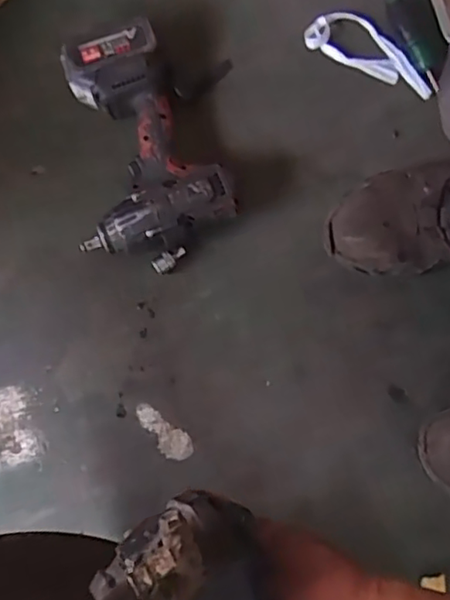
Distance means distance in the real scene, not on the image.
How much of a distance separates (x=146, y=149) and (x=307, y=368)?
0.300 meters

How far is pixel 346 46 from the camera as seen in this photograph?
0.730 metres

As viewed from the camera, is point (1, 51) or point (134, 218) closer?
point (134, 218)

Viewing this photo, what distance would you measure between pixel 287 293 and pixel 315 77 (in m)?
0.273

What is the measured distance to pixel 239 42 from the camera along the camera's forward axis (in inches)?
29.29

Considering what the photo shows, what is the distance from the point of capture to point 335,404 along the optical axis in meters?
0.662

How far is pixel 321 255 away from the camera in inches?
26.85

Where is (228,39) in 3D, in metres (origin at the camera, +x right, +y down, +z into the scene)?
(0.005, -0.327, 0.738)

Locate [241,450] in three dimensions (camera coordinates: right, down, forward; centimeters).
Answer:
(1.7, 15.9, 65.3)

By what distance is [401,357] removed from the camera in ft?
2.192

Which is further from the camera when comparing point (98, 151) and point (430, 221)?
point (98, 151)

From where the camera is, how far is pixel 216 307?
2.237 ft

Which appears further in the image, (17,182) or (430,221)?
(17,182)

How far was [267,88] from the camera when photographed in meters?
0.726

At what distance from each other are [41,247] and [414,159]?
0.442 meters

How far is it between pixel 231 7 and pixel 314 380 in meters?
0.490

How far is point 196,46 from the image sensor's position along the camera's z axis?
0.719 metres

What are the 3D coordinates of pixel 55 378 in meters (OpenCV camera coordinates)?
(-0.188, 0.087, 0.666)

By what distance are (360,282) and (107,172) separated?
0.320 meters

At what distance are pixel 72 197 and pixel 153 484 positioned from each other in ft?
1.100

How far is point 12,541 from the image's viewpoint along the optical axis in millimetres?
506
